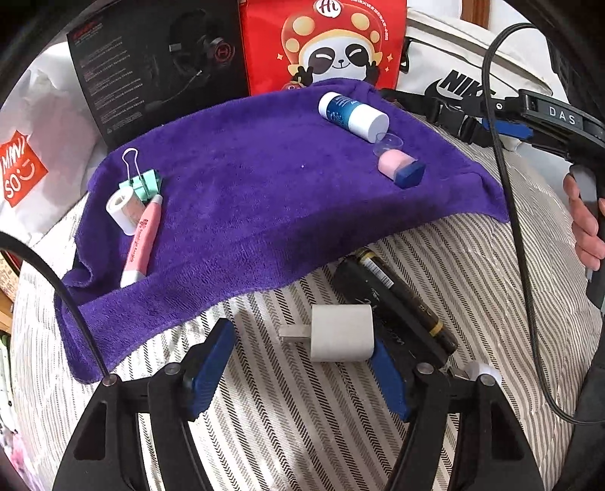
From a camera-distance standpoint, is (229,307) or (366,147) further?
(366,147)

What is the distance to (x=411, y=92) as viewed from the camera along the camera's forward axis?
267mm

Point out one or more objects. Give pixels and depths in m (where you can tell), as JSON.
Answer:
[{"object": "white roll", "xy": [123, 210], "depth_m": 0.136}, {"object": "Miniso bag", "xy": [19, 174]}, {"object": "pink pen", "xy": [142, 242], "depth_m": 0.138}, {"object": "green binder clip", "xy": [142, 185], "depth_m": 0.168}, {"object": "pink-blue jar", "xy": [401, 170], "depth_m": 0.163}, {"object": "clear cap", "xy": [390, 144]}]

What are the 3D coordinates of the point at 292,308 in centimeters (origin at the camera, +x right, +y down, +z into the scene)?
(-0.4, 2.6, 13.0)

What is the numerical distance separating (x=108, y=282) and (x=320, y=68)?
323 mm

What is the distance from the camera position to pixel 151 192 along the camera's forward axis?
17.2 cm

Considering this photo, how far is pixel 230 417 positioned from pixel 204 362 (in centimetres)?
5.0

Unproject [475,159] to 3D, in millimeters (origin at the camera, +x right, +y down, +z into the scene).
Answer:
(235, -137, 221)

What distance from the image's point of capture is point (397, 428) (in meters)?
0.092

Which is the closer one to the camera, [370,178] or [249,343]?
[249,343]

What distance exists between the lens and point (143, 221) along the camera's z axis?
0.487ft

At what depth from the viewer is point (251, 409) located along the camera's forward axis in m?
0.102

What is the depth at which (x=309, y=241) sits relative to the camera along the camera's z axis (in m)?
0.116

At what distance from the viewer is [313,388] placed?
10.8 cm

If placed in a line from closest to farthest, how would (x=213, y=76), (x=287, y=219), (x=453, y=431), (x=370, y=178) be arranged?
(x=453, y=431) < (x=287, y=219) < (x=370, y=178) < (x=213, y=76)

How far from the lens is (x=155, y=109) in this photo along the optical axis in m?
0.203

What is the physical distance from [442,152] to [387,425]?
0.220 meters

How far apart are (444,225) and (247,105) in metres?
0.235
